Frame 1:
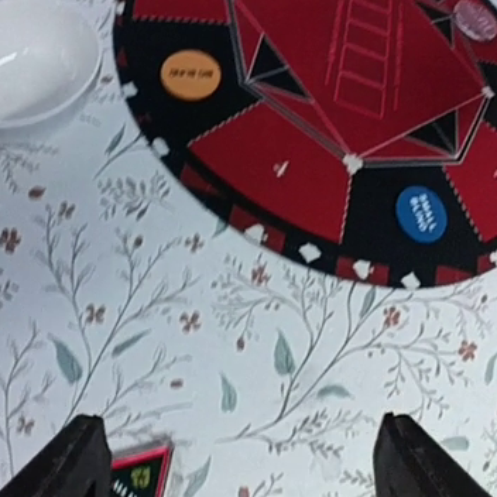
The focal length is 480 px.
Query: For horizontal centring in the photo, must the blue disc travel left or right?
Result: Left
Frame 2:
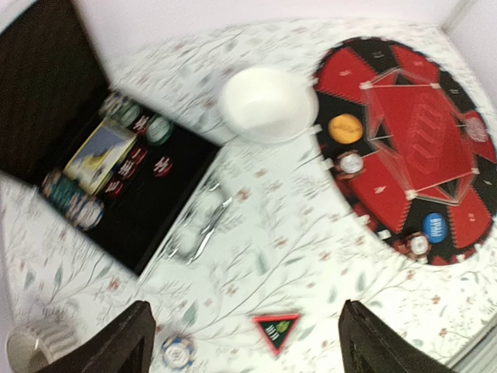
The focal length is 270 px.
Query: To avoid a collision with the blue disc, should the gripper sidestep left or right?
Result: Left
